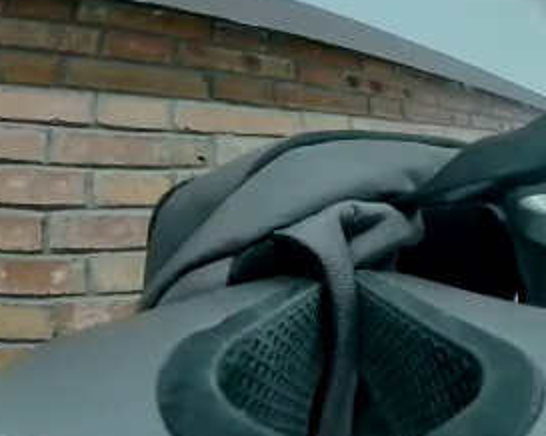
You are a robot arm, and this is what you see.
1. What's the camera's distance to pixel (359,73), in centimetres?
64.1 centimetres
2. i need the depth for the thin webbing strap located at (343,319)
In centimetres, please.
10.8 centimetres
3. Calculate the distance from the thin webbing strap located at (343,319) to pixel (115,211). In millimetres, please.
416 millimetres
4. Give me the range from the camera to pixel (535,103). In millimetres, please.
1015 millimetres
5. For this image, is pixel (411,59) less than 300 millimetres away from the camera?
no
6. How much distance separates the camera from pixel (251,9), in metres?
0.433 metres
